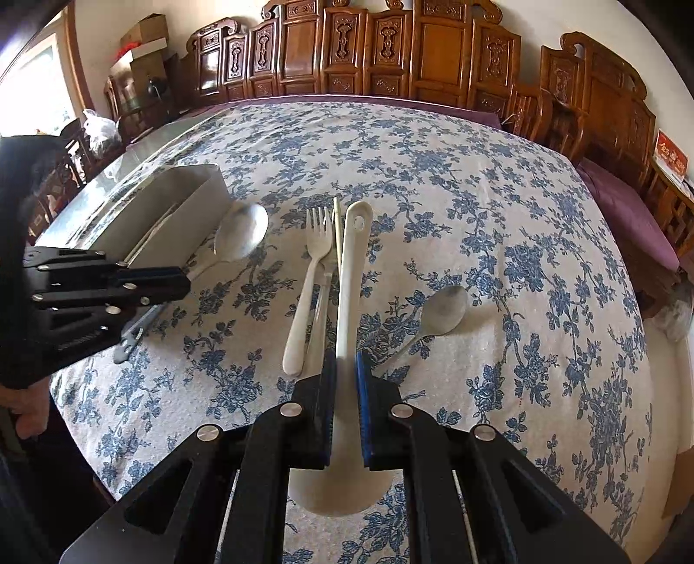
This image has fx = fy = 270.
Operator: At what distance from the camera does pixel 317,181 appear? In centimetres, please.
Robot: Roughly 31.0 cm from the viewpoint.
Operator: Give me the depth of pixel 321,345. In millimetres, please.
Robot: 183 mm from the camera.
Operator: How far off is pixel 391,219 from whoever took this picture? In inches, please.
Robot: Roughly 10.3 in.
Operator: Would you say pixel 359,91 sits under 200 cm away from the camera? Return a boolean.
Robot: True
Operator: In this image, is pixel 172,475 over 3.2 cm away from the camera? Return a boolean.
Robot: True
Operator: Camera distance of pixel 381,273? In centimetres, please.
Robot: Maybe 22.1 cm.
